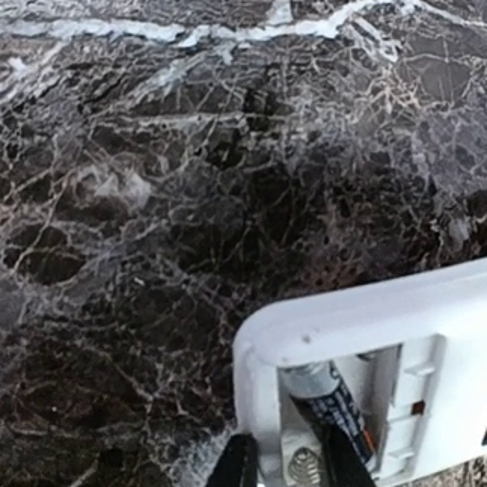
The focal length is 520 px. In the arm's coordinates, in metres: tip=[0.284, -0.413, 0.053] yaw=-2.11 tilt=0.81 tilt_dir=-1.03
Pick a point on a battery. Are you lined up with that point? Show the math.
Battery: pixel (318, 394)
Where the gripper would land if it went straight down: (290, 453)
Offset right in the image ≈ -0.001 m
Offset up in the image ≈ 0.013 m
Image right, in the arm's axes = (cos(yaw), sin(yaw)) = (cos(-2.11), sin(-2.11)) = (-0.513, -0.858)
Image up, in the arm's axes = (-sin(yaw), cos(yaw)) = (0.858, -0.513)
Move = offset right × image right + offset up × image up = -0.001 × (-0.513, -0.858) + 0.013 × (0.858, -0.513) = (0.012, -0.006) m
New position = tip + move = (0.284, -0.413) + (0.012, -0.006) = (0.296, -0.419) m
Distance to move = √(0.012² + (-0.006)²) = 0.013 m
Lined up (within 0.02 m)? 0.013 < 0.02, so yes
